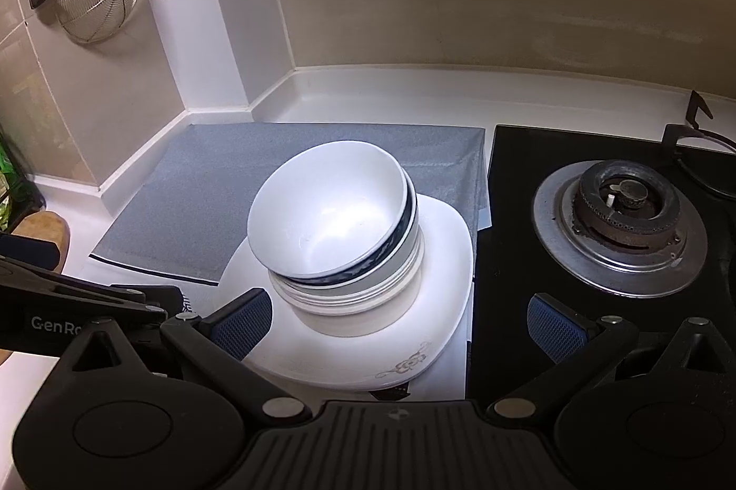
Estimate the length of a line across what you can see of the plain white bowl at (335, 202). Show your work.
Real size ~ 11.6 cm
Edges: (256, 256), (397, 162)
Size in pixels = sqrt((397 - 256)**2 + (256 - 162)**2) = 169 px
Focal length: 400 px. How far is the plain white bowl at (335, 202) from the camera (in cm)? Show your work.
Distance = focal length * real size / size in pixels = 400 * 11.6 / 169 = 27.5 cm
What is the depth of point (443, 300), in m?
0.302
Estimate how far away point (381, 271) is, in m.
0.250
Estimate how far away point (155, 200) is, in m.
0.492
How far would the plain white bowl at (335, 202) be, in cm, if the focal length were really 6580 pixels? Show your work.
Distance = focal length * real size / size in pixels = 6580 * 11.6 / 169 = 451.6 cm
